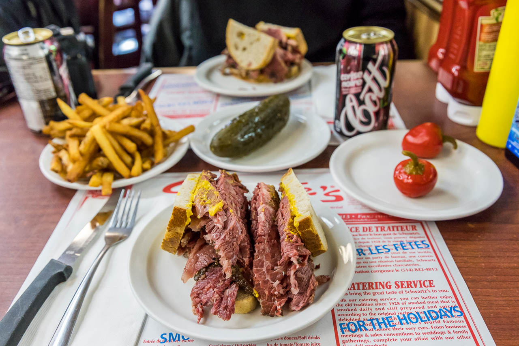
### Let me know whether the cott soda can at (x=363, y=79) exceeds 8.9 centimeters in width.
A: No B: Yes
A

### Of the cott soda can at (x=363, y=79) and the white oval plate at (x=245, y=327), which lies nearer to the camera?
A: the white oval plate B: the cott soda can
A

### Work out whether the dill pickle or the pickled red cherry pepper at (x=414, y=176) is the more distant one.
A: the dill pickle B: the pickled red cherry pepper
A

